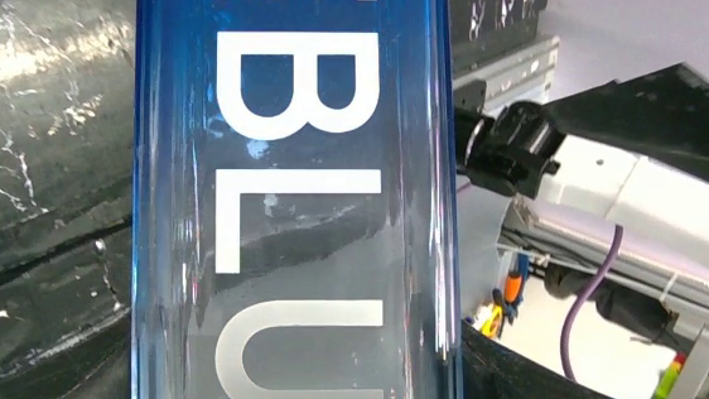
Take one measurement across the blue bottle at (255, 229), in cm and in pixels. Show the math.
Real size ≈ 5.6 cm
Endpoints: (135, 229), (454, 229)
Size in the image = 454 − 135 = 319 px
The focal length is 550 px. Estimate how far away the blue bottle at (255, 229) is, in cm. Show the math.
Depth = focal length × real size ÷ size in the image = 550 × 5.6 ÷ 319 = 9.7 cm
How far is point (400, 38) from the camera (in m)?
0.099
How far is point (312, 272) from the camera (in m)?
0.095
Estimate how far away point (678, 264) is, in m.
0.745
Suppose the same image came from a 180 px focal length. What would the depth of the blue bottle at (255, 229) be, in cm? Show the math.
Depth = focal length × real size ÷ size in the image = 180 × 5.6 ÷ 319 = 3.2 cm
